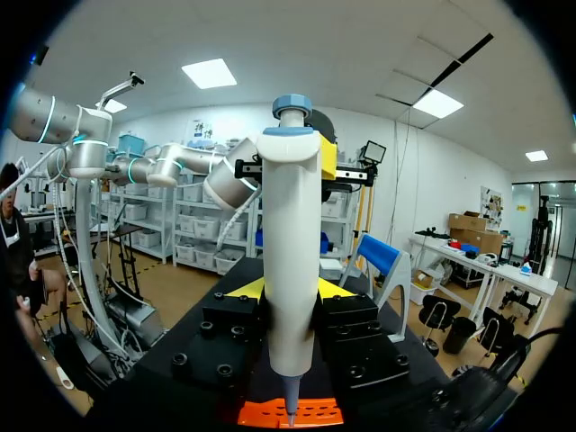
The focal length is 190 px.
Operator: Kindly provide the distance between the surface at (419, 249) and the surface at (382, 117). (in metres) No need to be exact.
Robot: About 2.3 metres
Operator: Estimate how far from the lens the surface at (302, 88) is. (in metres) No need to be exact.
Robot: About 2.2 metres
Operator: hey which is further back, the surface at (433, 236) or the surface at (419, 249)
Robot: The surface at (419, 249)
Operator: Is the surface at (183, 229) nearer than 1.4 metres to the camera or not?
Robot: No
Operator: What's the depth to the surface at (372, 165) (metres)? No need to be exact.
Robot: About 2.1 metres
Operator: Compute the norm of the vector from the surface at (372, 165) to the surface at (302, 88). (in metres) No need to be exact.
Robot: About 1.4 metres
